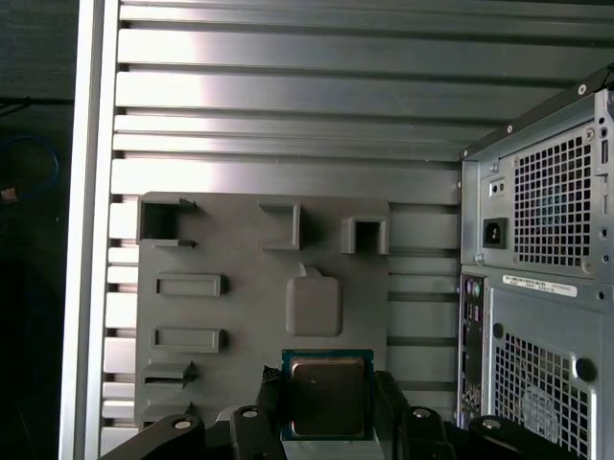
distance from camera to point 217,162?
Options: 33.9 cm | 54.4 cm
33.9 cm

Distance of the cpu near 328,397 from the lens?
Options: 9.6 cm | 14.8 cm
14.8 cm

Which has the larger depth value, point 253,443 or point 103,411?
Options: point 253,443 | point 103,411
point 103,411

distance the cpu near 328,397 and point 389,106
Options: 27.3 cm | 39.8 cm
27.3 cm

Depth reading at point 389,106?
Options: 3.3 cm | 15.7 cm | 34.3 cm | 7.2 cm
34.3 cm

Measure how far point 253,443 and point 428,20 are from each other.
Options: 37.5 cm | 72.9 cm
37.5 cm

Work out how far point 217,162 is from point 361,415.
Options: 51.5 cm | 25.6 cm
25.6 cm

